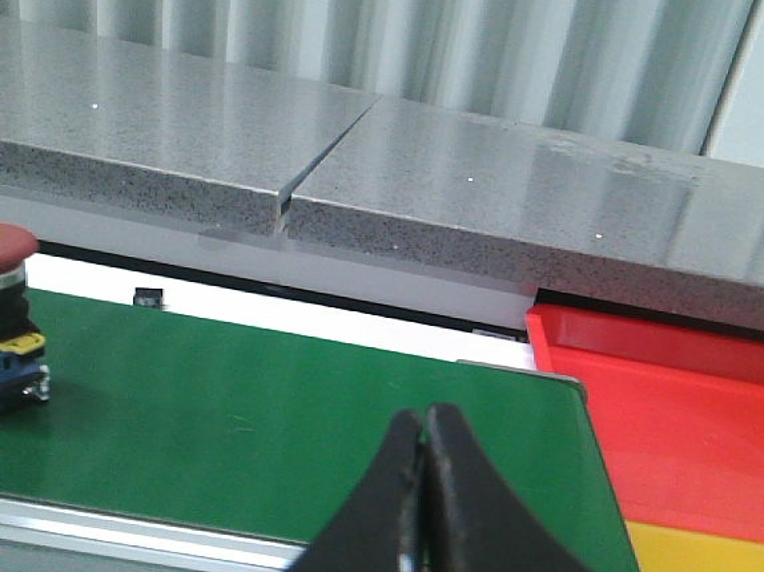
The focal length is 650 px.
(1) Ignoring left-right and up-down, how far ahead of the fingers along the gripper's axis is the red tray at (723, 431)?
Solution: 32.2cm.
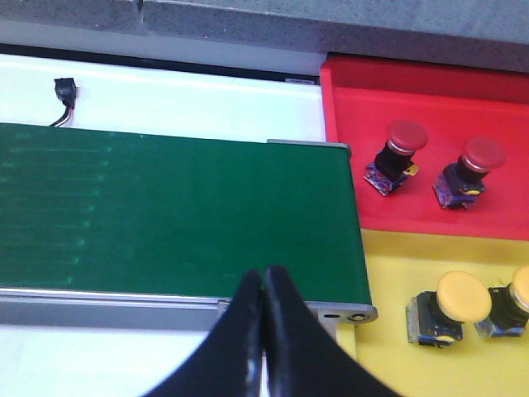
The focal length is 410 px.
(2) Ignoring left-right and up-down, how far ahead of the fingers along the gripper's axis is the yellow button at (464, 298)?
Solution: 14.5cm.
